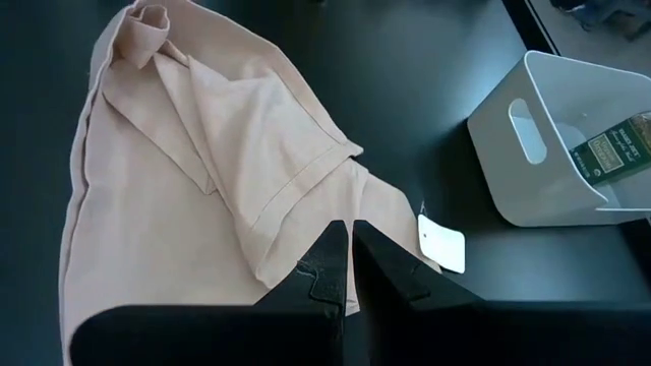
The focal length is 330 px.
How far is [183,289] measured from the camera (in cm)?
18.5

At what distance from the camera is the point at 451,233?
0.269 meters

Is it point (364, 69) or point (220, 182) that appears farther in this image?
point (364, 69)

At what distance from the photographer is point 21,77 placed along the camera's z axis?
0.212m

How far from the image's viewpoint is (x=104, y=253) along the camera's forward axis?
18.0 centimetres

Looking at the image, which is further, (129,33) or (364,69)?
(364,69)

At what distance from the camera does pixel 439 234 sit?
0.263 metres

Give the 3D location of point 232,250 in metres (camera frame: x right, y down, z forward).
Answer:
(-0.055, 0.043, 0.200)

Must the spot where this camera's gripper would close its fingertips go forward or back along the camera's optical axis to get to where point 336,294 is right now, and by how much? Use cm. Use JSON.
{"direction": "back", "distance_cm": 4.7}

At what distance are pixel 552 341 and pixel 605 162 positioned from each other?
0.373 meters

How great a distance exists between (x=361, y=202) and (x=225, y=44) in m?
0.156

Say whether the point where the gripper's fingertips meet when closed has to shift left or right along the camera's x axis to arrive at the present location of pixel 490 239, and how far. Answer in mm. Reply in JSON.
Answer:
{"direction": "right", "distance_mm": 133}

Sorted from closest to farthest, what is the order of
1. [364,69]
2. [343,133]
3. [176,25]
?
[176,25]
[343,133]
[364,69]

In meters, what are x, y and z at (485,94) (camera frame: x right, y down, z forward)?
(0.183, -0.097, 0.372)

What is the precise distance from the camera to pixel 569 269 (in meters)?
0.297

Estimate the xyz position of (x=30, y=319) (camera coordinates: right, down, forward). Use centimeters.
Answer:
(-14.5, 7.0, 16.2)

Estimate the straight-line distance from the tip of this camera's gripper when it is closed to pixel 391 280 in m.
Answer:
0.042

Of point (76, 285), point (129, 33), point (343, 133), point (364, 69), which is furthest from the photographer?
point (364, 69)

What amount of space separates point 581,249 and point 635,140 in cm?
10.8

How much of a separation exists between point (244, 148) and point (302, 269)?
5.57 inches

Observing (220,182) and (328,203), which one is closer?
(220,182)

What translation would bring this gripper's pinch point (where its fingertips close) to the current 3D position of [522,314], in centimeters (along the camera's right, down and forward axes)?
(1.1, -0.4, -7.4)

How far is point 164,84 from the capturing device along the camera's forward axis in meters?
0.214

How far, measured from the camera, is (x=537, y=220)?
27.9 centimetres

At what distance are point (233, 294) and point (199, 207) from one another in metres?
0.056

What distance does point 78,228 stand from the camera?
171 millimetres

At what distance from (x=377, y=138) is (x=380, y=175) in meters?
0.036
